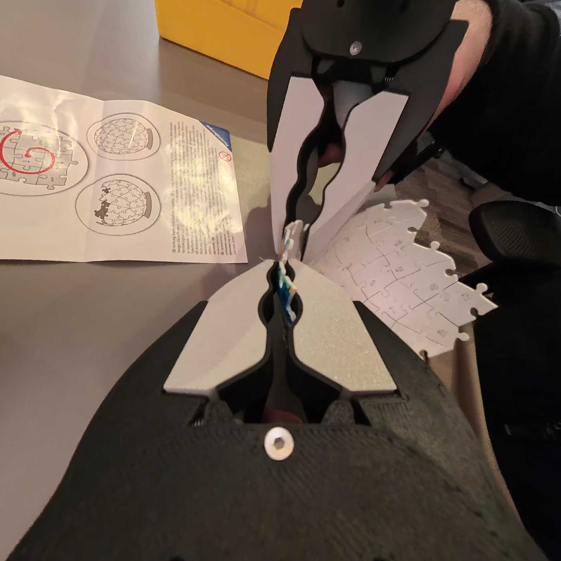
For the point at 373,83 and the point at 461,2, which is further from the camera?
the point at 461,2

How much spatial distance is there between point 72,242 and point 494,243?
347mm

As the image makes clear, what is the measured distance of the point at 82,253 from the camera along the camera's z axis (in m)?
0.146

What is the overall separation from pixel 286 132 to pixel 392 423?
149 mm

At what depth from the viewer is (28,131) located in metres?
0.162

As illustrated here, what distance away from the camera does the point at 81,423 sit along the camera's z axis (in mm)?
118

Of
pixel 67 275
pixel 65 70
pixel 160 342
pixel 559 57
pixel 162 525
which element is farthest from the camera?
pixel 65 70

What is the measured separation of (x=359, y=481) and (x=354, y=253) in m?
0.150

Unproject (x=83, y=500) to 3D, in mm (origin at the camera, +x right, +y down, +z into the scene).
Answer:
(-37, 42, 45)

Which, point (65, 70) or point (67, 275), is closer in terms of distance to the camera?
point (67, 275)

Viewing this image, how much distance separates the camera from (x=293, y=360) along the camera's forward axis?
71 millimetres

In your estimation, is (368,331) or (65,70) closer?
(368,331)

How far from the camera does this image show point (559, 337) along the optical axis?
19.1 cm

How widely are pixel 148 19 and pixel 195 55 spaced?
0.060 meters

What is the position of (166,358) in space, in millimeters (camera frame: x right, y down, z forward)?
(-35, 24, 71)

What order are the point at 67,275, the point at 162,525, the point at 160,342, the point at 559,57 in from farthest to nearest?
the point at 559,57 > the point at 67,275 > the point at 160,342 > the point at 162,525

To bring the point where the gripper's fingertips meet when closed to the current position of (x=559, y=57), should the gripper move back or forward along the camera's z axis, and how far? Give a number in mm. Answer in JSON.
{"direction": "forward", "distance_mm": 27}

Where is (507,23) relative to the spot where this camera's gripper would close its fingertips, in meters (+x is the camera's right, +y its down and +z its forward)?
(0.150, -0.160, 0.014)

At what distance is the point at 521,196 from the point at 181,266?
377 millimetres

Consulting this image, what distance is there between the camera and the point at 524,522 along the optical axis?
178 mm

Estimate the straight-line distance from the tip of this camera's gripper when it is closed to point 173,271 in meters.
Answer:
0.078

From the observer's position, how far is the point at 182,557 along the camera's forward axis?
0.036 meters

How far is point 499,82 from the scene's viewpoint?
0.179m

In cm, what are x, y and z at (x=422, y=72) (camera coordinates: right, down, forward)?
(6.8, -9.9, 11.2)

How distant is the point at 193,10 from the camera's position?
0.763 feet

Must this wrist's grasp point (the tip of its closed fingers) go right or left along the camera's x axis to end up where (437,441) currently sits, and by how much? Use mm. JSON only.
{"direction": "right", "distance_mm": 35}

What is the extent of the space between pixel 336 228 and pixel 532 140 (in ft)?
0.734
